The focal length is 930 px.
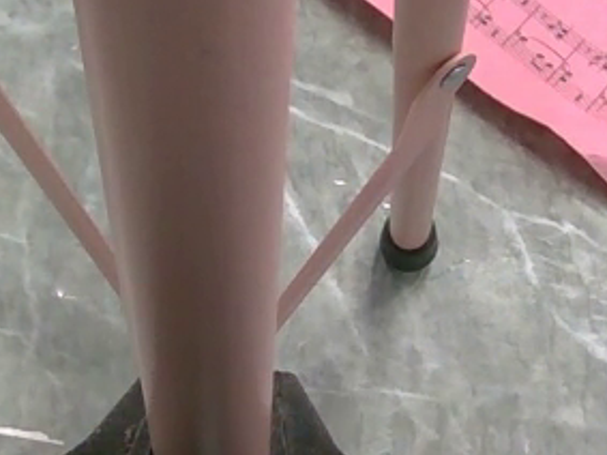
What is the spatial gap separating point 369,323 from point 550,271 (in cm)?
7.0

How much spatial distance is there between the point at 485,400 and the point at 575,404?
0.03 metres

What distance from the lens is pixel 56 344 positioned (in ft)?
1.00

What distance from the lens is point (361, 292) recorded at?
0.33m

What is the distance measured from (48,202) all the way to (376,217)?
118mm

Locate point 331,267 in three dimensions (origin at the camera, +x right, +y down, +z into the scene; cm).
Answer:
(0.9, 1.4, 32.9)

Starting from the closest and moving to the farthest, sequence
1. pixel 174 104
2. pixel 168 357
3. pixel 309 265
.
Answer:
1. pixel 174 104
2. pixel 168 357
3. pixel 309 265

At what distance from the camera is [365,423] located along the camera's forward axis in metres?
0.31

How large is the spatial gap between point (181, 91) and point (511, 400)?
270mm

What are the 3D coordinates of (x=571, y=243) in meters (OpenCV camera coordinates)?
(0.097, 0.006, 0.345)

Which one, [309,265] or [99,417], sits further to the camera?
[309,265]

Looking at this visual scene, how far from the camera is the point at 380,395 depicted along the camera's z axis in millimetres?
312

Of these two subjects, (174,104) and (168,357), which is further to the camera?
(168,357)

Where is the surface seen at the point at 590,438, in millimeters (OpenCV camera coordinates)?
(96, 71, 314)

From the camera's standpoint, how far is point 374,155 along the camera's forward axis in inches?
13.82

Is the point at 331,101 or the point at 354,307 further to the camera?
the point at 331,101

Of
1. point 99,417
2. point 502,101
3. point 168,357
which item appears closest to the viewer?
point 168,357

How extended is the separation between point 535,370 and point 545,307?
0.079 feet

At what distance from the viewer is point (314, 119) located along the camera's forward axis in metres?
0.35

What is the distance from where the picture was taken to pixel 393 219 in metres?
0.32

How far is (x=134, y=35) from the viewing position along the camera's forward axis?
6.5 centimetres

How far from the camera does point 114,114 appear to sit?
7.1cm

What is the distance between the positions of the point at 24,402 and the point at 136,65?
25.3cm
